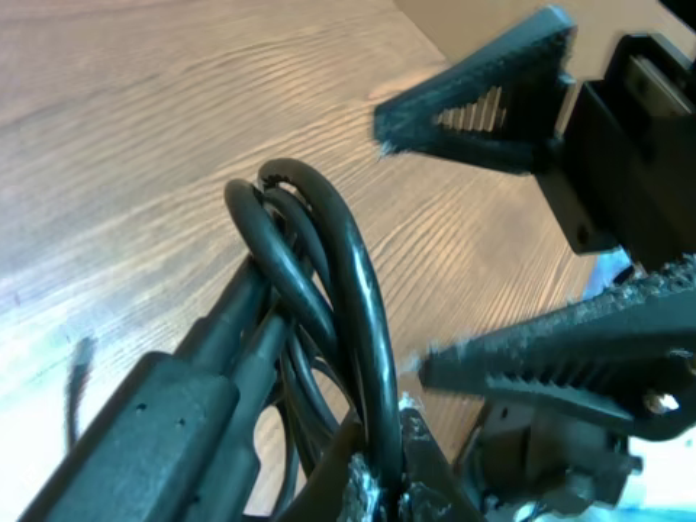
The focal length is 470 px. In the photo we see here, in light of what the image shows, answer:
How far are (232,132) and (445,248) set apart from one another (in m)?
0.281

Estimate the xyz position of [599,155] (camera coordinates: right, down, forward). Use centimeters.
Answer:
(9.2, -3.9, 16.4)

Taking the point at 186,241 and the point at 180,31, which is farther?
the point at 180,31

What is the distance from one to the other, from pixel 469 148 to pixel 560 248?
1.925 ft

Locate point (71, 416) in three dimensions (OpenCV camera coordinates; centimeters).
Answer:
(-18.4, 10.5, 33.2)

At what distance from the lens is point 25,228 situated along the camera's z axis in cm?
37.6

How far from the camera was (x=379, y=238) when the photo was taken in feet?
1.765

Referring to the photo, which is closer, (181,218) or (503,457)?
(503,457)

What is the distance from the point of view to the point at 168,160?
462mm

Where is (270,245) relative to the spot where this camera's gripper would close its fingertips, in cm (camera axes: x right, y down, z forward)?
(-2.4, -3.7, 0.2)

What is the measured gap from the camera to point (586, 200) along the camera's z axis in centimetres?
17.0

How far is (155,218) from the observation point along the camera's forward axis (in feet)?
1.402

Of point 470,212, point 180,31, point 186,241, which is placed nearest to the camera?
point 186,241

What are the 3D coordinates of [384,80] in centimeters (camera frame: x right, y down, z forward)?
(5.6, -26.7, 69.4)

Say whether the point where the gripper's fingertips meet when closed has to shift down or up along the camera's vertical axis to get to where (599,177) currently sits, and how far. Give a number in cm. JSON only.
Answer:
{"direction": "up", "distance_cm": 6.5}

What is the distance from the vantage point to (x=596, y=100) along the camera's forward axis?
0.164m

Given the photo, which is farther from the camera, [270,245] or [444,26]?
[444,26]

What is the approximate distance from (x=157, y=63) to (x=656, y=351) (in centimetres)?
54.0

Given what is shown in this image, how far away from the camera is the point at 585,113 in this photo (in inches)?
6.74

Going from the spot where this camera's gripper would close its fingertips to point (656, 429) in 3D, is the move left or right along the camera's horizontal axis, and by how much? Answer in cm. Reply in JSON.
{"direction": "right", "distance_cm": 7.8}

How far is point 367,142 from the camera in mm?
608

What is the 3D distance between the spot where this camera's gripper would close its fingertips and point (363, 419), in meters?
0.017

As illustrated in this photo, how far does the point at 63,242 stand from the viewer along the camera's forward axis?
0.384 metres

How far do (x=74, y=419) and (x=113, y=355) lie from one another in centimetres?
4.8

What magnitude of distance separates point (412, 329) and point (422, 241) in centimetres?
12.2

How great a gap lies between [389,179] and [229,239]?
0.760 ft

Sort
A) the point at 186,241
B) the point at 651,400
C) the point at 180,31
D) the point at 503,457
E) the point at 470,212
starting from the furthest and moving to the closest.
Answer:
the point at 470,212 → the point at 180,31 → the point at 186,241 → the point at 503,457 → the point at 651,400
